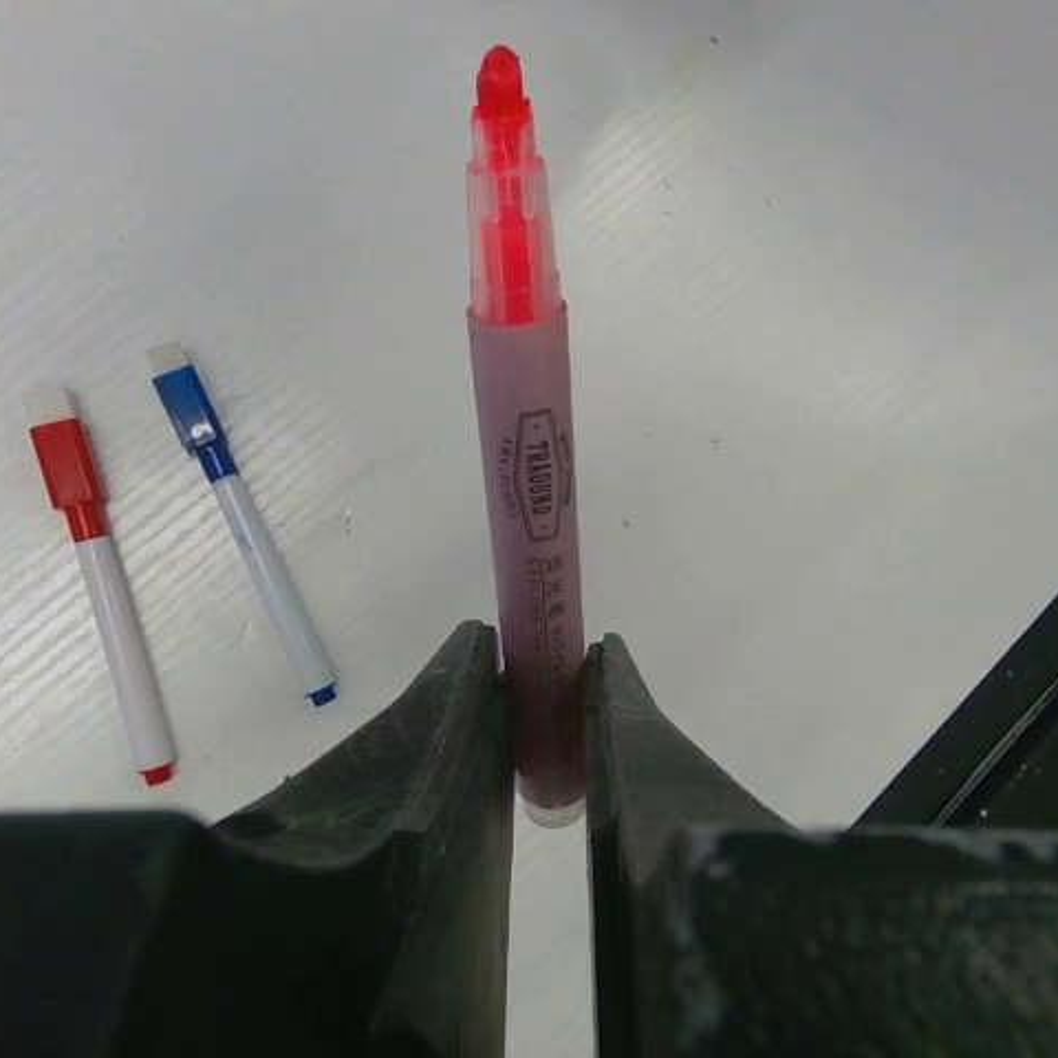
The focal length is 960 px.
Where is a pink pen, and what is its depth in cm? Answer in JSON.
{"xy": [519, 314], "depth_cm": 9.9}
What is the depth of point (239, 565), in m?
0.282
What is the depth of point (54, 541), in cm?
26.8
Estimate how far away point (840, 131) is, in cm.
35.3
